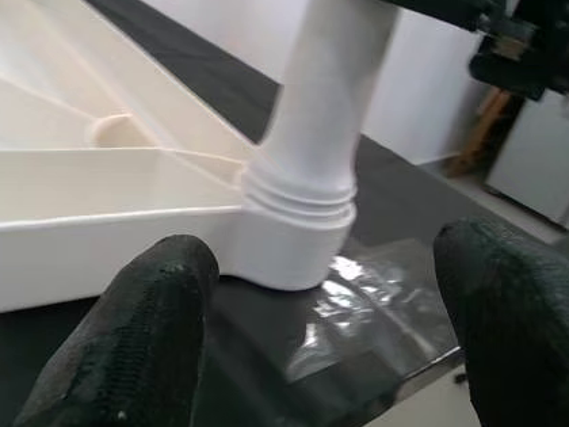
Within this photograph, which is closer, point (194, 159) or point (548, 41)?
point (548, 41)

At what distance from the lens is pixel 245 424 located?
0.639 ft

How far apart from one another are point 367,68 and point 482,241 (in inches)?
5.96

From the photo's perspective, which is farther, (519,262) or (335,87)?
(335,87)

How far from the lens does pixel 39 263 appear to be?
0.20 m

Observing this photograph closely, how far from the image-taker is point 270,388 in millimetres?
212

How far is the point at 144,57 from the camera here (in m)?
0.37

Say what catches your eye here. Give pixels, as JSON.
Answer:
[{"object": "clear plastic sheet", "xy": [373, 302]}]

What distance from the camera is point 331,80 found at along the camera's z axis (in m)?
0.22

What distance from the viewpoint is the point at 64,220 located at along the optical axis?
0.649 feet

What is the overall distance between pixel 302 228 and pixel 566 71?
12.1 centimetres

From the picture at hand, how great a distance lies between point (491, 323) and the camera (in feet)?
0.25

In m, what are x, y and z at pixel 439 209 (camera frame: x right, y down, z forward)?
(0.114, -0.003, 0.410)

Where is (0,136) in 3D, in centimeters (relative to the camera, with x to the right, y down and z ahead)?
(-14.9, -4.1, 29.1)

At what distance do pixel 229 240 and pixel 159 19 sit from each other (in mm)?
469

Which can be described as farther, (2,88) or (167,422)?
(2,88)

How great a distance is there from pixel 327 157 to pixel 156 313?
0.18m

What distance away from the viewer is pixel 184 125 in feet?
1.04
